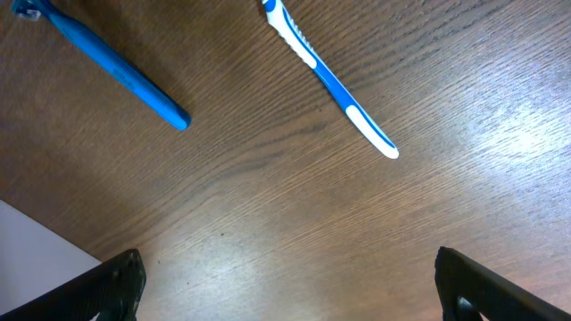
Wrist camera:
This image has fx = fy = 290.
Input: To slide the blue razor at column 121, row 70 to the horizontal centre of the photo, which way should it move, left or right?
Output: Right.
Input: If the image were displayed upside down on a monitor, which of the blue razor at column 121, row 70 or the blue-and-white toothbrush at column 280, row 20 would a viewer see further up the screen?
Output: The blue razor.
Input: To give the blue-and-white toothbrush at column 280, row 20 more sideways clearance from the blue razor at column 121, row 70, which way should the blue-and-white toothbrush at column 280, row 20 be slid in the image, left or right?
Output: Right.
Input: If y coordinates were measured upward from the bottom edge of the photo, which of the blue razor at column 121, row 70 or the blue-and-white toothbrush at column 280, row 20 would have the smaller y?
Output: The blue razor.
